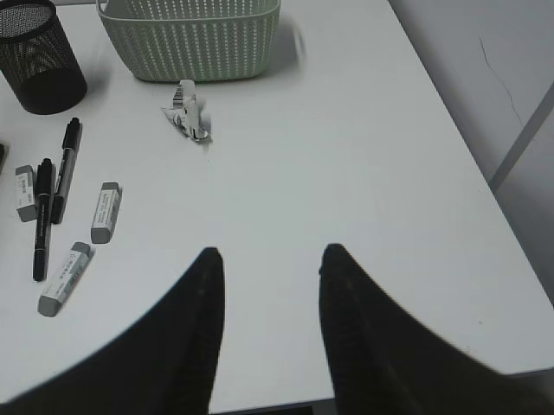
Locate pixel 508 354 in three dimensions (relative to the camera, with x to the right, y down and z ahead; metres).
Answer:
(0.170, 0.121, 0.317)

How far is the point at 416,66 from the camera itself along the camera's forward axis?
1.720 ft

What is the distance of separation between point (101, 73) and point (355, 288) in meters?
0.508

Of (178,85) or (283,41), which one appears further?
(283,41)

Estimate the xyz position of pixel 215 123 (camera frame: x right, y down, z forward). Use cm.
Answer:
(-6.9, -7.5, 46.6)

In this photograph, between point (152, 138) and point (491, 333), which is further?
point (152, 138)

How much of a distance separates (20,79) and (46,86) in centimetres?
2.4

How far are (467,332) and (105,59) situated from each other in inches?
19.56

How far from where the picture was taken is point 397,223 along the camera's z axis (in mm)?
386

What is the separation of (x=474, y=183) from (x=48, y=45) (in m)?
0.441

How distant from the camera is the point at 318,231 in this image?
1.249 feet

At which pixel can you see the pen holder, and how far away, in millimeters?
[39,56], 425 millimeters

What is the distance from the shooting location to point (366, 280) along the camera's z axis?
9.8cm

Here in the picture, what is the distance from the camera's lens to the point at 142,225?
38.5 centimetres

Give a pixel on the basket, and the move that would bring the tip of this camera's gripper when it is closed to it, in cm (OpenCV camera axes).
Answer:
(191, 39), offset (-9.0, -18.6, 32.8)

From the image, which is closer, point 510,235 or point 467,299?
point 467,299

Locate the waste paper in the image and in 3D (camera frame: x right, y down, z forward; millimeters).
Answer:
(191,117), at (-90, -78, 441)

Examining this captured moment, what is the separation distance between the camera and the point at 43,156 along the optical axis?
435 millimetres

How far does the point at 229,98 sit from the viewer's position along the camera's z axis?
1.610ft

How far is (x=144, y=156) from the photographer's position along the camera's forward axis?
1.431 ft
